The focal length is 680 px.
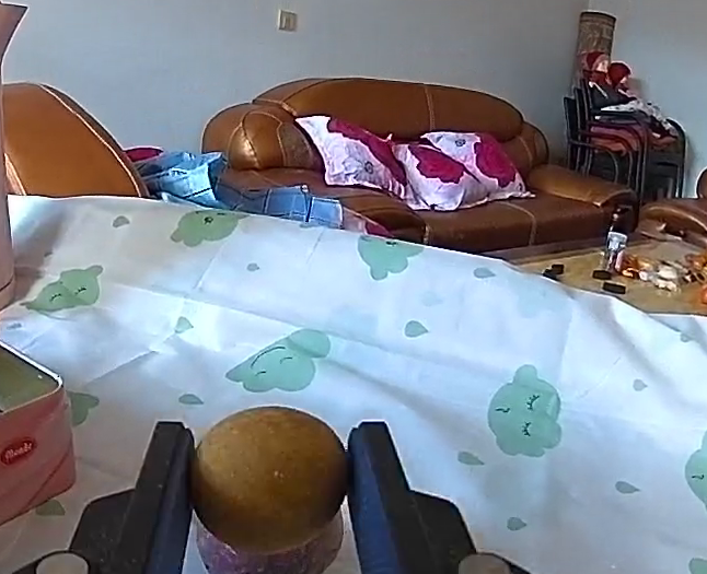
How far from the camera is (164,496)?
0.095 meters

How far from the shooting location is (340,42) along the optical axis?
3.124 metres

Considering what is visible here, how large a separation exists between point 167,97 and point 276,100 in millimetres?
471

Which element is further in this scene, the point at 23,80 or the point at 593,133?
the point at 593,133

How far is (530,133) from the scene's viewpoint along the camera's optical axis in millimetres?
3707

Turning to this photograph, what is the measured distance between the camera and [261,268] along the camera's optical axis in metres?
0.450

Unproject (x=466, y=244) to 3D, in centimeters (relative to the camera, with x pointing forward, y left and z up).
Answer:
(254.8, -43.5, 16.0)

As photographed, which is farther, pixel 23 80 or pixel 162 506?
pixel 23 80

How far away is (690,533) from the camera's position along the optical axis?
27.9 cm

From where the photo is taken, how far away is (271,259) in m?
0.453

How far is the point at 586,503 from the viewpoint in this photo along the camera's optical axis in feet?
0.981

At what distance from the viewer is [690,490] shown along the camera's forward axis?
316mm

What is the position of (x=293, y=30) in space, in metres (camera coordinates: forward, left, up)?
(2.942, 0.255, 1.187)

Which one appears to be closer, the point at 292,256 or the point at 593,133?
the point at 292,256

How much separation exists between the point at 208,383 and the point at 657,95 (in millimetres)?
4454

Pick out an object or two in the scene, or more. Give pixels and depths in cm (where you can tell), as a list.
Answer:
- purple fruit [271,559]
- clothed table [532,390]: 38.2 cm
- round brown fruit [271,476]: 10.6 cm

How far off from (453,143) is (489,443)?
284.8cm

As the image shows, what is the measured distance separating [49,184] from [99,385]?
103.3cm
